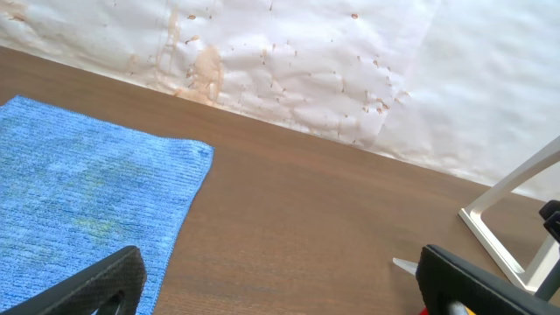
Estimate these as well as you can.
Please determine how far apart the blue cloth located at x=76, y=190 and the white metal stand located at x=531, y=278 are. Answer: 23.1 inches.
